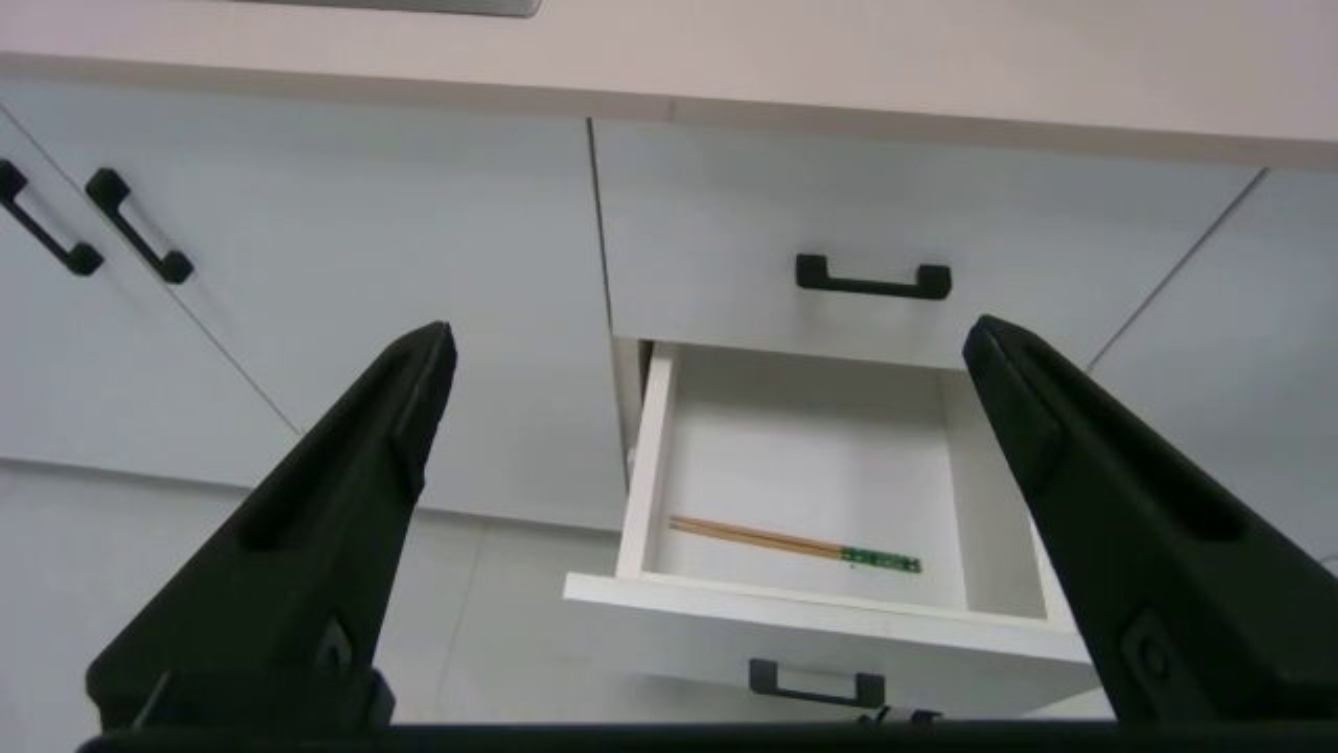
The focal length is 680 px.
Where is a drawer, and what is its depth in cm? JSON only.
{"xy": [1060, 231], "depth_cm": 39.0}
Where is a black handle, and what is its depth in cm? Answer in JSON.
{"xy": [109, 191], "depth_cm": 40.6}
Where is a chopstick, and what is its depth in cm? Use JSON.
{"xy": [699, 526], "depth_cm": 70.8}
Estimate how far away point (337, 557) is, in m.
0.083
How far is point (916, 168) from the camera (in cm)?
36.9
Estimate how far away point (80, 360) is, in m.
0.580
